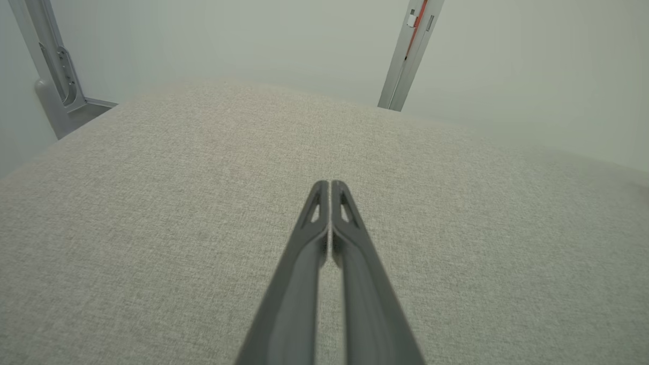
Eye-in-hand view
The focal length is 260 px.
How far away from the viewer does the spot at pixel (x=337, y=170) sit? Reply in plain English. About 27.3 centimetres from the camera.
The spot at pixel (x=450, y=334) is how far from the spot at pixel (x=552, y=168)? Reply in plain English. Approximately 33.6 centimetres.
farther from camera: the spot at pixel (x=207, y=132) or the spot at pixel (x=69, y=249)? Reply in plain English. The farther one is the spot at pixel (x=207, y=132).
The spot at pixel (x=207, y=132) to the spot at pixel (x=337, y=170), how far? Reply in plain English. It comes to 15.4 centimetres.
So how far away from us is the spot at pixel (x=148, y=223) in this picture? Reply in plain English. Looks like 19.6 centimetres.
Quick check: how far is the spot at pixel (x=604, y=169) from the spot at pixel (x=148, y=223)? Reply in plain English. About 64.3 centimetres, straight-line.
